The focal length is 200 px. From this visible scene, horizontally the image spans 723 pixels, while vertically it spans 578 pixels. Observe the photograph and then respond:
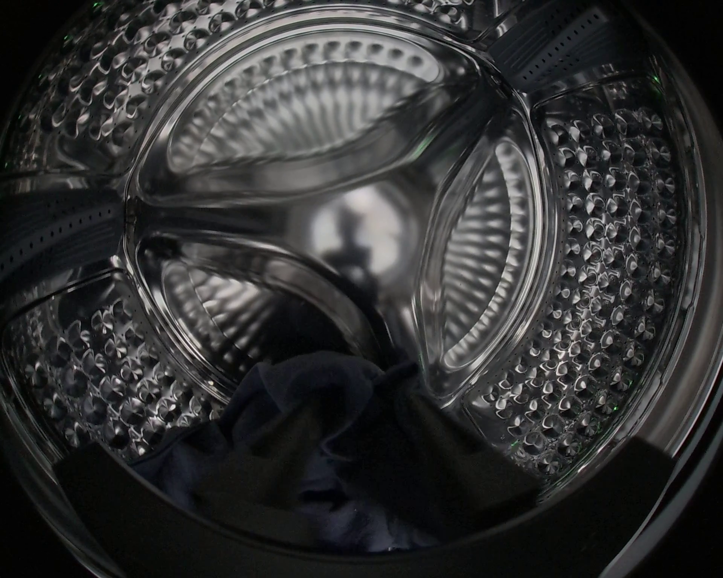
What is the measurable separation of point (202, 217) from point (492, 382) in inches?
14.92

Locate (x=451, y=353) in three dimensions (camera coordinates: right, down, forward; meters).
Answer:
(0.115, 0.083, 0.229)

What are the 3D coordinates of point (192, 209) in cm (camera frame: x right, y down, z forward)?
(-15.1, -7.1, 13.3)

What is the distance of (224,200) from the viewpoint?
0.132 m

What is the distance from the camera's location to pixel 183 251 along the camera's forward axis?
14.7cm

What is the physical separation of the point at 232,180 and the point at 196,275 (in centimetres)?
9.6

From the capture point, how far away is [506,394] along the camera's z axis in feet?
0.640

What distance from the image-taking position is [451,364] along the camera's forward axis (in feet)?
0.763

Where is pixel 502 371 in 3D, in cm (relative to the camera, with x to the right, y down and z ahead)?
(18.7, 11.1, 21.1)

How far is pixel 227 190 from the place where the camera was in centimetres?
12.9

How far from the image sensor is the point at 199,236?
142 mm

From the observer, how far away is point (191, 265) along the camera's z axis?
5.94 inches

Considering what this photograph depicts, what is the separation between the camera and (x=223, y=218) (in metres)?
0.137

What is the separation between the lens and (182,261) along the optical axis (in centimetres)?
14.9
